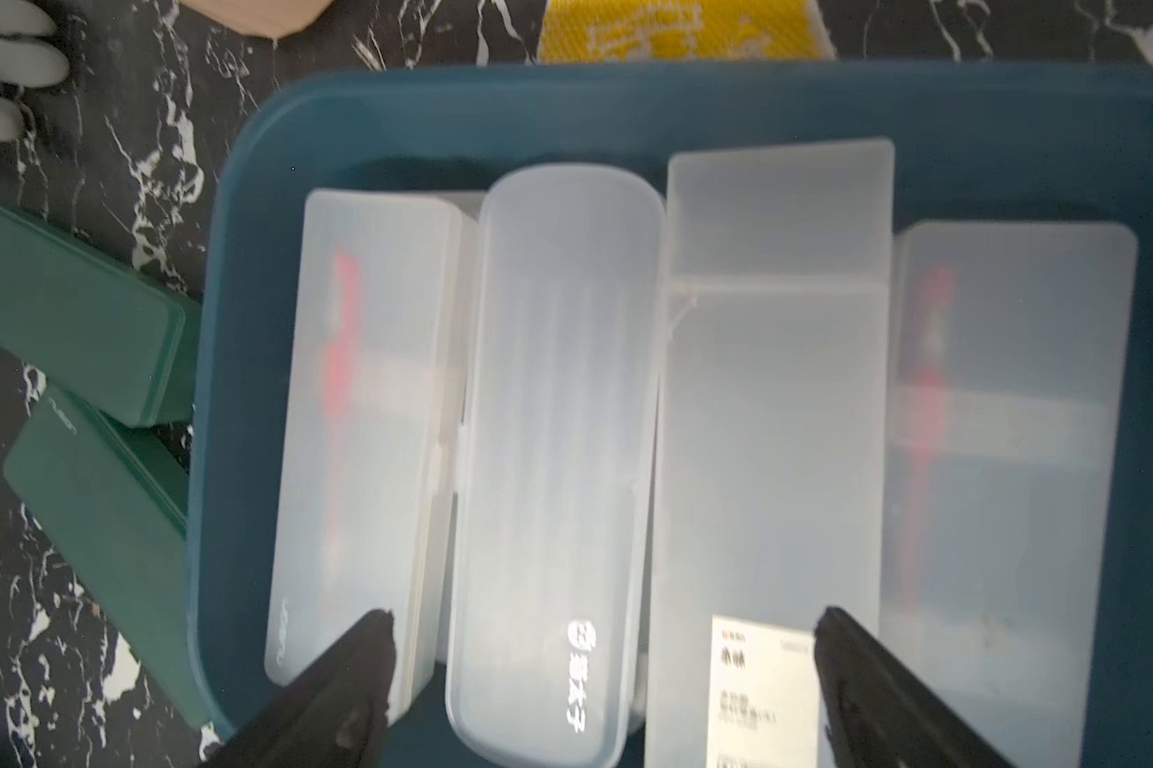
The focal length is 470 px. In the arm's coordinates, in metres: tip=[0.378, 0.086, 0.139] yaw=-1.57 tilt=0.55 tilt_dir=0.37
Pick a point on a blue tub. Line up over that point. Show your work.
Blue tub: at (1066, 126)
Where the gripper would land: (653, 529)
Error right in the picture ≈ 0.119 m
Error up in the picture ≈ 0.117 m
Picture right, in the arm's axes = (cos(yaw), sin(yaw)) = (cos(-1.57), sin(-1.57)) = (0.001, -1.000)
Picture up, in the arm's axes = (-sin(yaw), cos(yaw)) = (1.000, 0.001)
Move = error right × picture right + error up × picture up = 0.119 × (0.001, -1.000) + 0.117 × (1.000, 0.001) = (0.117, -0.119) m
Target = tip + move = (0.378, 0.086) + (0.117, -0.119) = (0.495, -0.033) m
Length of the move = √(0.117² + (-0.119)²) = 0.167 m
Lined up to begin with (within 0.02 m)? 0.167 ≥ 0.02, so no
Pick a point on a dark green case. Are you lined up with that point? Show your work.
Dark green case: at (92, 321)
Where the gripper would land: (653, 529)
Error right in the picture ≈ -0.319 m
Error up in the picture ≈ 0.078 m
Picture right, in the arm's axes = (cos(yaw), sin(yaw)) = (cos(-1.57), sin(-1.57)) = (0.001, -1.000)
Picture up, in the arm's axes = (-sin(yaw), cos(yaw)) = (1.000, 0.001)
Move = error right × picture right + error up × picture up = -0.319 × (0.001, -1.000) + 0.078 × (1.000, 0.001) = (0.078, 0.319) m
Target = tip + move = (0.378, 0.086) + (0.078, 0.319) = (0.456, 0.405) m
Length of the move = √(0.078² + 0.319²) = 0.328 m
Lined up (within 0.02 m)? 0.328 ≥ 0.02, so no
